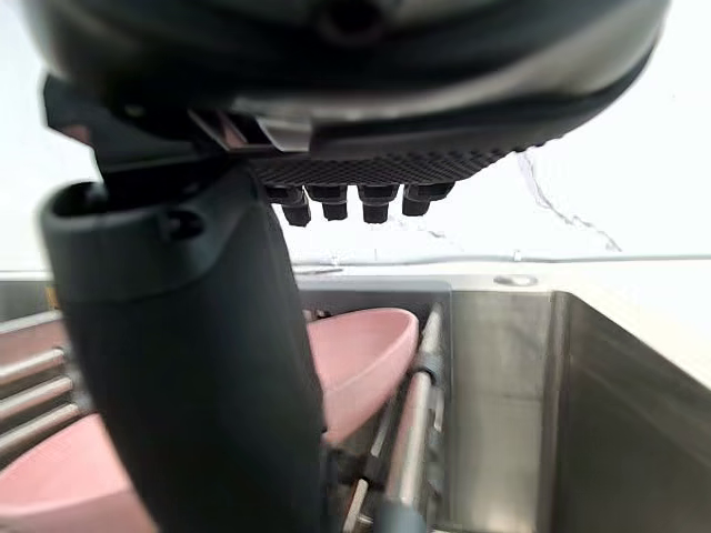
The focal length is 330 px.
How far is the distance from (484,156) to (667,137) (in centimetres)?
35.9

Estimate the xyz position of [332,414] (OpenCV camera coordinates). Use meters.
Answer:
(-0.008, 0.039, 0.091)

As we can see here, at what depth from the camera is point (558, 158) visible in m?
0.33

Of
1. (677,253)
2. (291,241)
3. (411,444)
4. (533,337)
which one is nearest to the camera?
(411,444)

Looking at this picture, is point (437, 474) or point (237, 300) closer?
point (237, 300)

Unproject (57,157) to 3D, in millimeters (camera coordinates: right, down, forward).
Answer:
(-454, -174, 501)

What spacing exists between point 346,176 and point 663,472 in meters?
0.13

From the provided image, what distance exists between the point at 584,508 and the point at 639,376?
0.241ft

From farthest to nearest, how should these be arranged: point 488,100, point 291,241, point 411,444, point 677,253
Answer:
point 291,241, point 677,253, point 411,444, point 488,100

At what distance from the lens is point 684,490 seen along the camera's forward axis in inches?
3.69

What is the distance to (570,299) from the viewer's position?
0.19 meters

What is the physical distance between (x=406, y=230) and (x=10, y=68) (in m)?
0.66

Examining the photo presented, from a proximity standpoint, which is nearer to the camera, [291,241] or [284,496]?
[284,496]

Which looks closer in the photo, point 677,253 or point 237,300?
point 237,300

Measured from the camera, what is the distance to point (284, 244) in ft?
0.23

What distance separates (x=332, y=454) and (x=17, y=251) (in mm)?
763

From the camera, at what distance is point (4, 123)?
52.1cm

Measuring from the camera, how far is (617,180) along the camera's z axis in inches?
12.41

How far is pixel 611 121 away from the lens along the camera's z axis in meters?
0.31

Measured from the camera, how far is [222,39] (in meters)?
0.04

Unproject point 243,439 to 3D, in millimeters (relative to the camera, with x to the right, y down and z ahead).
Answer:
(-19, 27, 54)

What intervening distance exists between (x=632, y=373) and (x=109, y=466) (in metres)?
0.22

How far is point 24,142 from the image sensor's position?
51.5cm
